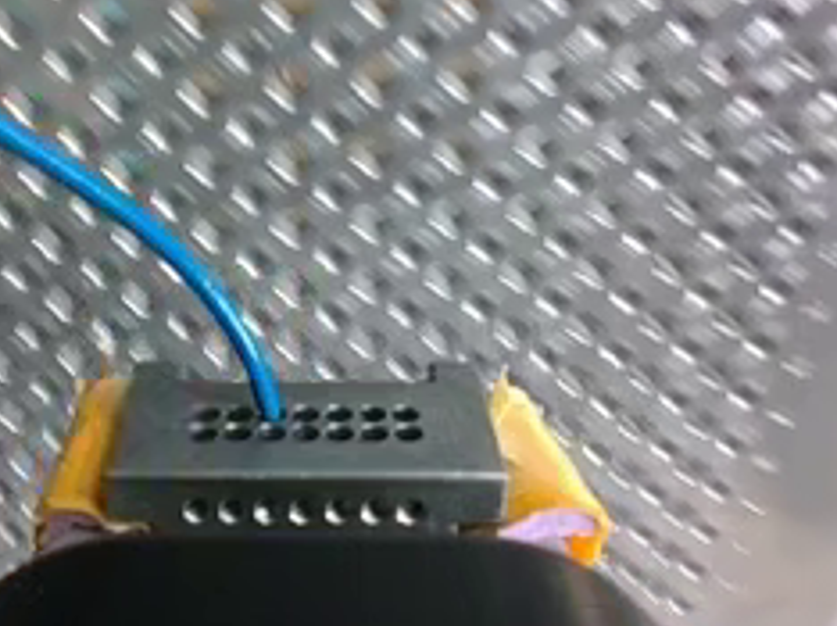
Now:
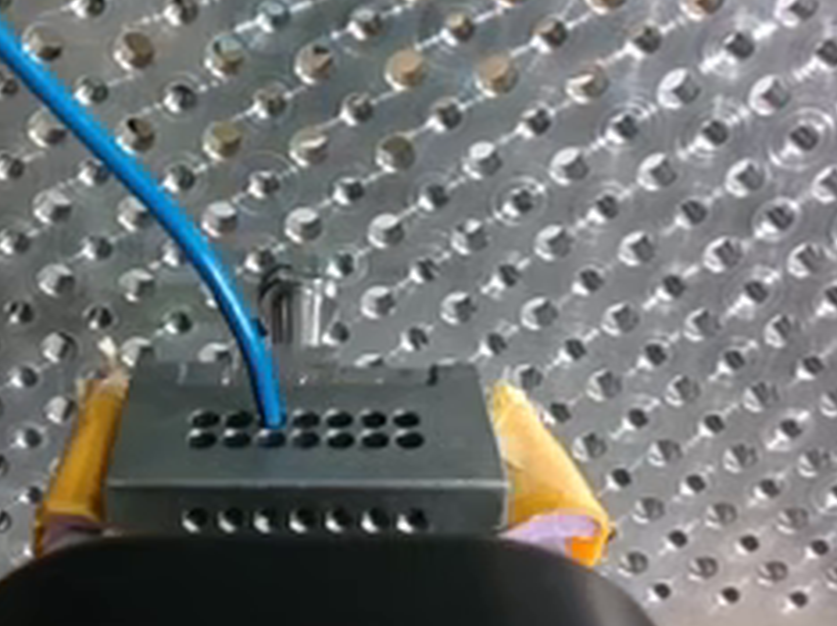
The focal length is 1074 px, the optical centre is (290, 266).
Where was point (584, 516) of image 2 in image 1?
on the gripper
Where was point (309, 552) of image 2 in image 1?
on the gripper
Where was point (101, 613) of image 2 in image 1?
on the gripper
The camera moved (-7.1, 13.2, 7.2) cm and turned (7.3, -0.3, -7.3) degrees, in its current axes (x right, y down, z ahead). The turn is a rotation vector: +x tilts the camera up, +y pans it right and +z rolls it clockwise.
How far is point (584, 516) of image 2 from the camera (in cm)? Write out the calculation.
Same point in image 1: it moves with the camera, so can't triangulate
Estimated depth ≈ 12.3 cm
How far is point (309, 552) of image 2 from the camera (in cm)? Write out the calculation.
Same point in image 1: it moves with the camera, so can't triangulate
Estimated depth ≈ 8.8 cm
